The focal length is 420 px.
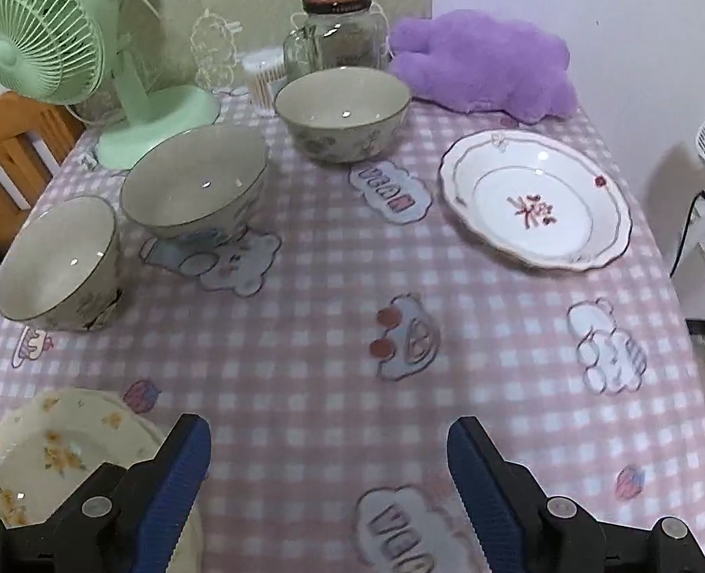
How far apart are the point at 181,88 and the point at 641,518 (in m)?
0.680

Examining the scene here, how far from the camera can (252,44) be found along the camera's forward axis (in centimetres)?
48.5

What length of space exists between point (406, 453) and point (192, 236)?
21.1cm

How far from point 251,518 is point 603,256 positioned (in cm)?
31.2

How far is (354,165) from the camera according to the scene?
15.87 inches

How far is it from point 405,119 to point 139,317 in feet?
1.126

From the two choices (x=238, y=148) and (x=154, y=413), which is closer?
(x=154, y=413)

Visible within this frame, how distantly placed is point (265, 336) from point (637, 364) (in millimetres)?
285

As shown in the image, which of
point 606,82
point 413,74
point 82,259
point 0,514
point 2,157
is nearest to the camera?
point 0,514

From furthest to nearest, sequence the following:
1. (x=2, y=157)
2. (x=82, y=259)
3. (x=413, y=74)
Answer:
(x=2, y=157) → (x=413, y=74) → (x=82, y=259)

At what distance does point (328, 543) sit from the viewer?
213 mm

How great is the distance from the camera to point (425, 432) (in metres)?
0.251

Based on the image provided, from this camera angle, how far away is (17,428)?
21.4 centimetres

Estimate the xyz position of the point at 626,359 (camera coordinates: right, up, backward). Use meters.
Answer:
(0.210, -0.051, -0.268)

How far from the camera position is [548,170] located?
375 mm

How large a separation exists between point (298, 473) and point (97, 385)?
0.176m

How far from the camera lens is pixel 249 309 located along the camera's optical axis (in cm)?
31.2

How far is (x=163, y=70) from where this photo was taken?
0.506 metres

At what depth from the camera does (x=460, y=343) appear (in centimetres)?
28.6

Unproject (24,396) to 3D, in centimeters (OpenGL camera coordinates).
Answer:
(-28.5, -9.1, -27.3)

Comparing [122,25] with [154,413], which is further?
[122,25]

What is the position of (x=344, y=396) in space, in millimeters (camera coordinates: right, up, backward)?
(-5, -72, -268)

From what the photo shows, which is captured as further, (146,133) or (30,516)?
(146,133)
